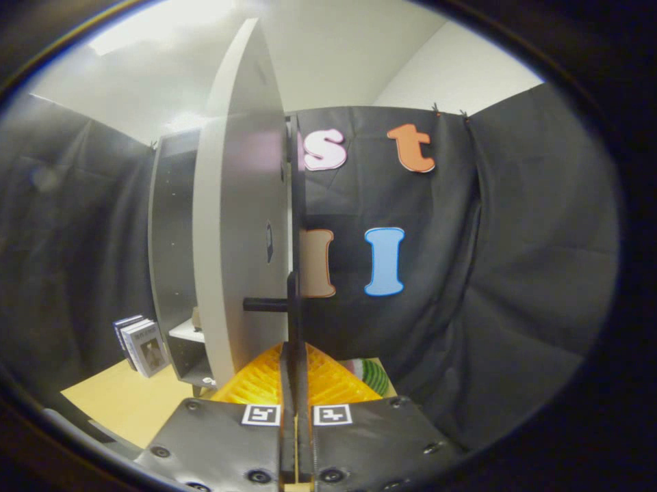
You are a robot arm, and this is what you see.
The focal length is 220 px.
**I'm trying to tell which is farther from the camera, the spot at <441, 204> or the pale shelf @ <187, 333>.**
the spot at <441, 204>

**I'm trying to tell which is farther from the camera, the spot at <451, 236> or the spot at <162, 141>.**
the spot at <451, 236>

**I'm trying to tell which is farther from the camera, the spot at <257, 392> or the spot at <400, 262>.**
the spot at <400, 262>

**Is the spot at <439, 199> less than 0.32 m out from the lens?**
no

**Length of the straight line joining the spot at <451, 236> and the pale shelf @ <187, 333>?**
0.92 m

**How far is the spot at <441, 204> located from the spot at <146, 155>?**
1.47 m

